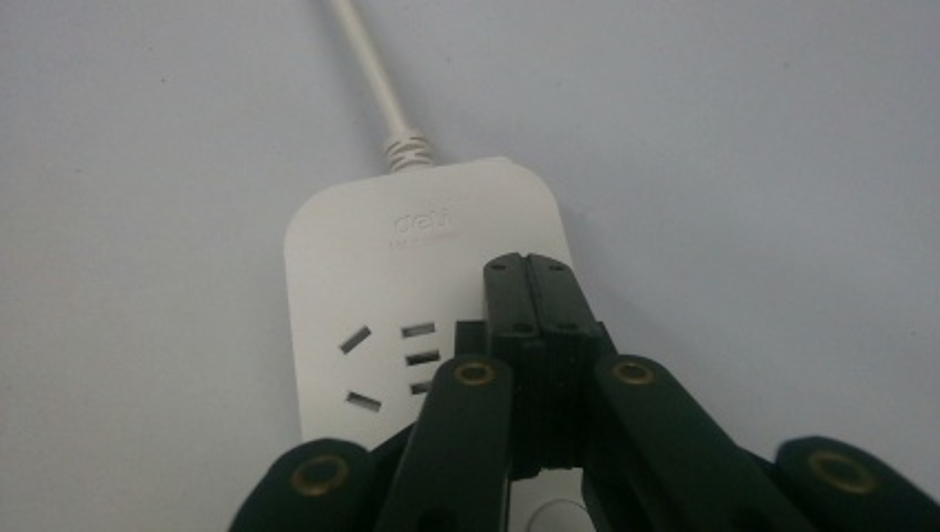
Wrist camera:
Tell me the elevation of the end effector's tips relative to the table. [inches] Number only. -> 1.2
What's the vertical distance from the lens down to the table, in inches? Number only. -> 5.5
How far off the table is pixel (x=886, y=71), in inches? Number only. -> 0.0
